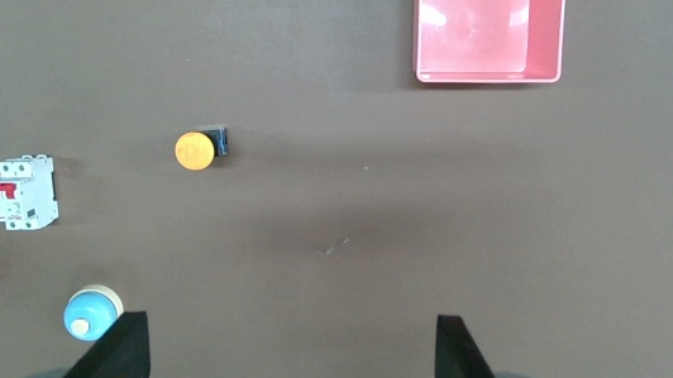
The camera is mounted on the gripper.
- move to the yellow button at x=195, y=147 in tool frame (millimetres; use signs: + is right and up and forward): [-119, 25, 329]
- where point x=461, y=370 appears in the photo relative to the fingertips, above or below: below
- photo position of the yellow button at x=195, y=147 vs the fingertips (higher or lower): higher
